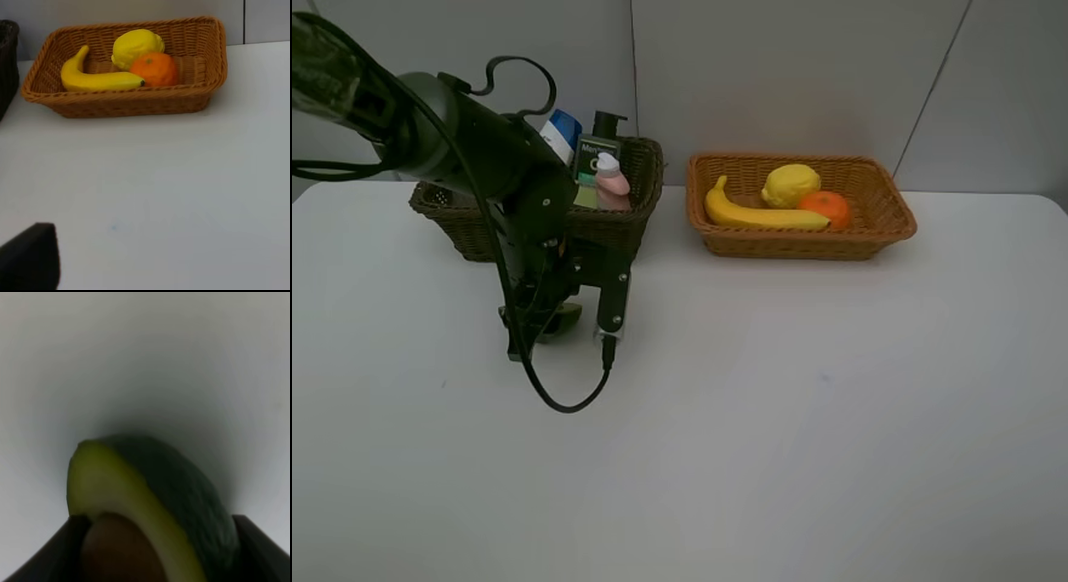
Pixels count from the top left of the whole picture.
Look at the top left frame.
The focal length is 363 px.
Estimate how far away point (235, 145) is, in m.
0.508
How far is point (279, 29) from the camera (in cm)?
64.7
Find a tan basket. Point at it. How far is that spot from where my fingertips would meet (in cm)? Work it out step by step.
Where the fingertips would meet: at (207, 240), depth: about 12.0 cm
Tan basket: at (151, 103), depth: about 53.1 cm
Forward = object depth - fingertip depth = 53.1 - 12.0 = 41.1 cm
Right of the fingertips: about -6.5 cm
Down from the fingertips: about -9.4 cm
Straight-line distance = sqrt(forward^2 + right^2 + down^2) = sqrt(41.1^2 + (-6.5)^2 + (-9.4)^2) = 42.7 cm
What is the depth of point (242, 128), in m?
0.530
